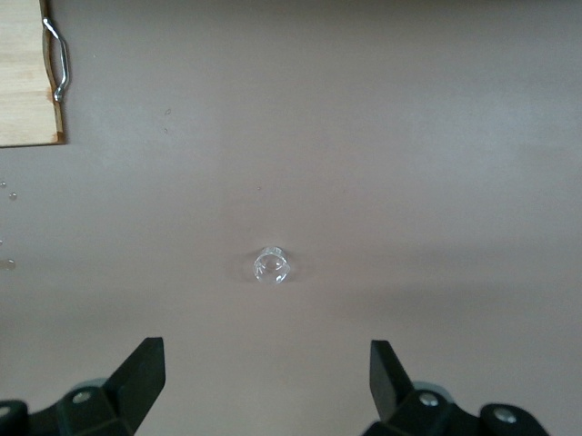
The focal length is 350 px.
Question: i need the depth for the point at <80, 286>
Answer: ~564 millimeters

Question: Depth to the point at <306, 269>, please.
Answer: ~565 millimeters

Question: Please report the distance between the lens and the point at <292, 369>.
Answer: ~586 millimeters

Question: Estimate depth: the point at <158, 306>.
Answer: ~569 millimeters

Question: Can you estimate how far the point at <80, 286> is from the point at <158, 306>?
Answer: ~129 millimeters

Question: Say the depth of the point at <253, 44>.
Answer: ~521 millimeters

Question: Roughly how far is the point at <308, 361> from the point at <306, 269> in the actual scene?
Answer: ~159 millimeters

